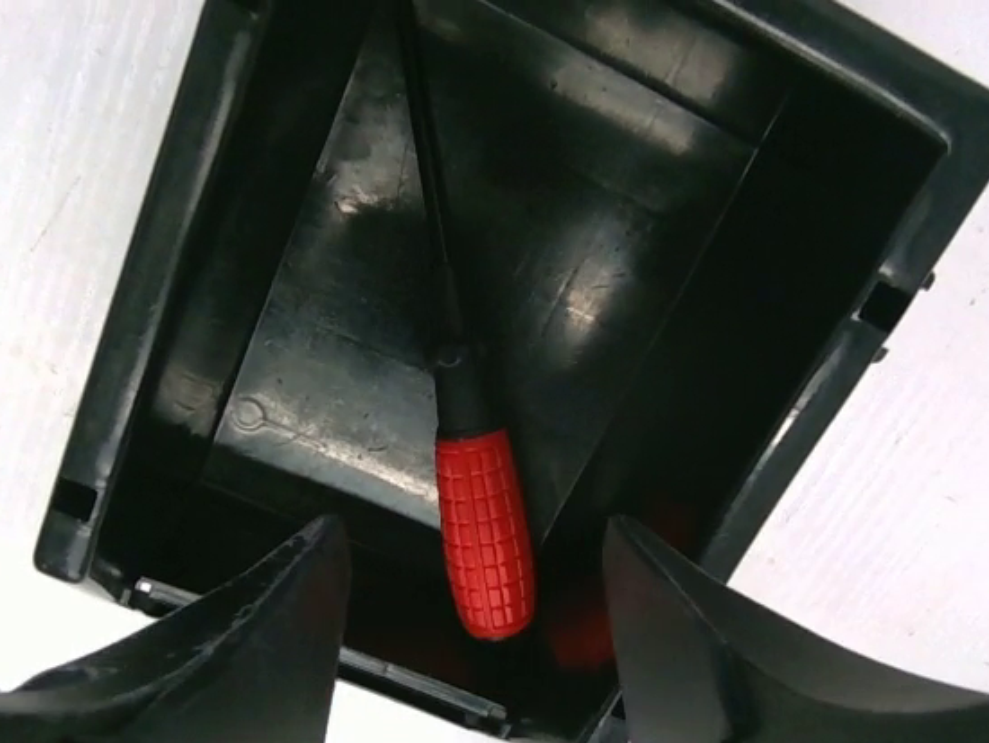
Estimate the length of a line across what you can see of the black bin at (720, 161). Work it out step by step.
True span ≈ 12.6 cm
Opposite edges: (150, 185), (823, 428)
Apparent span = √((823 − 150)² + (428 − 185)²) = 716 px
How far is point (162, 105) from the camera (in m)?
0.18
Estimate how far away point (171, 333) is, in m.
0.15
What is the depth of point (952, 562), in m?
0.24
